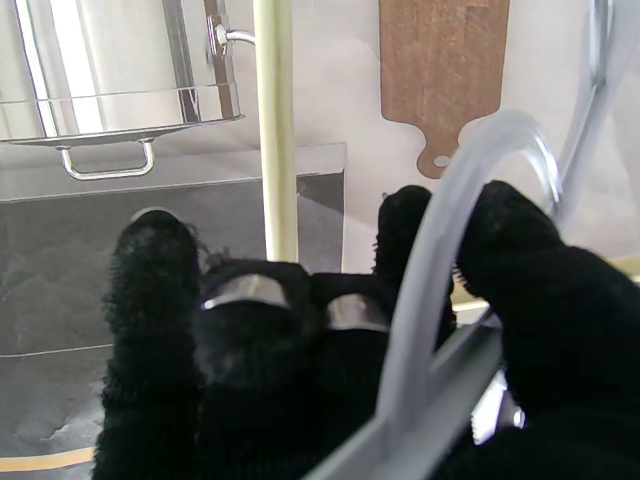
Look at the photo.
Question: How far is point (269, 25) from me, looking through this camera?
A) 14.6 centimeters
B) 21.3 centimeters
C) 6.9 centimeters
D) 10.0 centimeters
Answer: A

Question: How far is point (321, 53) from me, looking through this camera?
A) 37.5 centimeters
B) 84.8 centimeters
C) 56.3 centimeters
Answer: A

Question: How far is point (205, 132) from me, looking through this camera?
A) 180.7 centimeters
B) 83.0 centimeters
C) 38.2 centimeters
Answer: C

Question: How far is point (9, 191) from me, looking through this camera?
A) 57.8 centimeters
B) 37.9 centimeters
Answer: B

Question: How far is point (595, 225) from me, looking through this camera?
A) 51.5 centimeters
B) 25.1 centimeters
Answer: A

